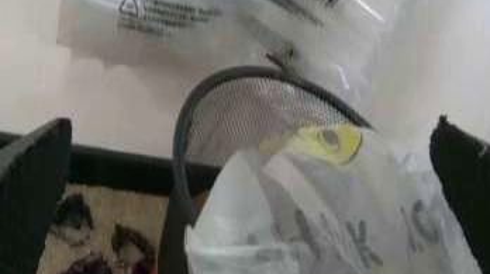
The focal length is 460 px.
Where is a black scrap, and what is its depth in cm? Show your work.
Location: (124, 238)
Endpoints: (118, 261), (148, 240)
Apparent size = sqrt((148 - 118)^2 + (261 - 240)^2) = 37 px
Actual size ≈ 4.4 cm
Depth = focal length * actual size / apparent size = 460 * 4.4 / 37 = 54.7 cm
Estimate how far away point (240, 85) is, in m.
0.42
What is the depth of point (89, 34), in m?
0.42
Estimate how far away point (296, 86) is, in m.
0.44
